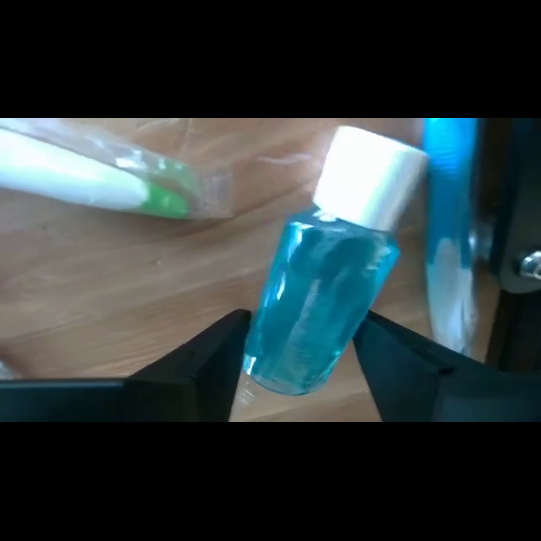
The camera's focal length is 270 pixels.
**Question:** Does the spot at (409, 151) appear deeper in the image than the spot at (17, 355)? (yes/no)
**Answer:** no

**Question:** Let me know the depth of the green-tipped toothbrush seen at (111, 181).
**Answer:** around 74mm

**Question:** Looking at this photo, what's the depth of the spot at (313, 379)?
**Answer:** around 89mm

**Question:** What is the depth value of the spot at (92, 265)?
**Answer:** around 96mm

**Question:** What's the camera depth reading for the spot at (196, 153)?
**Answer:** around 84mm

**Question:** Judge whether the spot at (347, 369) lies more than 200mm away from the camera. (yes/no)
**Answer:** no

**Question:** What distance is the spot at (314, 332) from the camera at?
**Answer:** around 81mm

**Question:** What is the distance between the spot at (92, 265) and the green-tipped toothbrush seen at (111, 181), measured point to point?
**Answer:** around 37mm

